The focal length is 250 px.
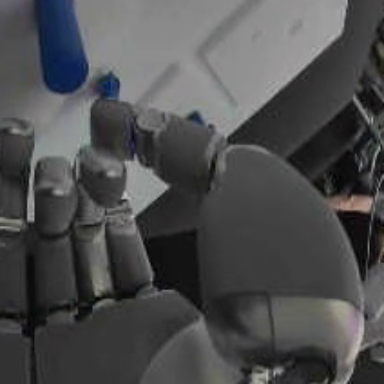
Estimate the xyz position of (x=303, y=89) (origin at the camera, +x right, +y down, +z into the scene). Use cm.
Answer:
(17.9, -12.4, 35.2)

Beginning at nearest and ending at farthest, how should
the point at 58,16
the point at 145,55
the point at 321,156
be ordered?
1. the point at 58,16
2. the point at 145,55
3. the point at 321,156

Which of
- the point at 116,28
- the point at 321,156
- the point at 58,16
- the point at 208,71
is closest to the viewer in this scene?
the point at 58,16

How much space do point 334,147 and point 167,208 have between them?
1323 mm

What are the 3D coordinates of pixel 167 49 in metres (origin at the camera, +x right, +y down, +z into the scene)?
(-0.015, -0.076, 0.151)

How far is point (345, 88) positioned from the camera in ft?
1.60

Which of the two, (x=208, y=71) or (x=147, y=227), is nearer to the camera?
(x=208, y=71)

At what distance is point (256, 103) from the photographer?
0.29 meters

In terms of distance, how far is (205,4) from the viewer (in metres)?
0.14

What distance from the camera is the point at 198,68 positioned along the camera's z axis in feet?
0.60

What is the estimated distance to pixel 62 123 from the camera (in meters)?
0.15

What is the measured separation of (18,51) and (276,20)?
18.2cm

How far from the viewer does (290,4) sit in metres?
0.16

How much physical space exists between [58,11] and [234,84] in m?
0.18

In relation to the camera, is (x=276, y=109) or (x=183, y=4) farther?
(x=276, y=109)

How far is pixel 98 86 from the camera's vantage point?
142mm

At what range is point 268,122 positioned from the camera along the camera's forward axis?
0.39 meters

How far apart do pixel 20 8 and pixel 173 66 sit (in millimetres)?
112

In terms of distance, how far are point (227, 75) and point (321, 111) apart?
17.08 inches

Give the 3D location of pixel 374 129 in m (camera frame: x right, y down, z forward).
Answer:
(0.947, -0.224, 1.061)

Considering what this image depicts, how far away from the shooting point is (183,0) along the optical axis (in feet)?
0.41

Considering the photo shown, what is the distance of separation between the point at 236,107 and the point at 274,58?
65 millimetres

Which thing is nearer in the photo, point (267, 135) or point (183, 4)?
point (183, 4)
